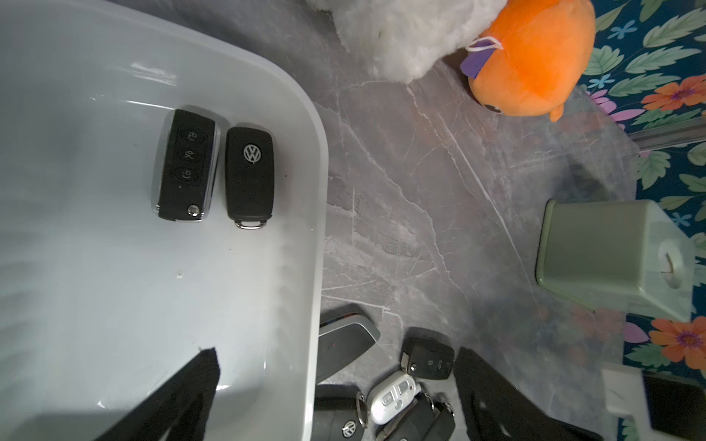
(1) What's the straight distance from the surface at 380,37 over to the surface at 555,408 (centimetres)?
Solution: The distance is about 53.5 cm.
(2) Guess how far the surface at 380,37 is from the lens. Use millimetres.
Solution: Looks like 130 mm.
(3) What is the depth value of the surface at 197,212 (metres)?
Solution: The camera is 0.163 m from the surface at 197,212.
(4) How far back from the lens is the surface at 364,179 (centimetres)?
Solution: That's 24.1 cm.
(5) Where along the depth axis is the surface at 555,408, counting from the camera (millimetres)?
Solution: Its depth is about 377 mm.
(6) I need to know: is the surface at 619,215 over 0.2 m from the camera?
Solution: Yes.
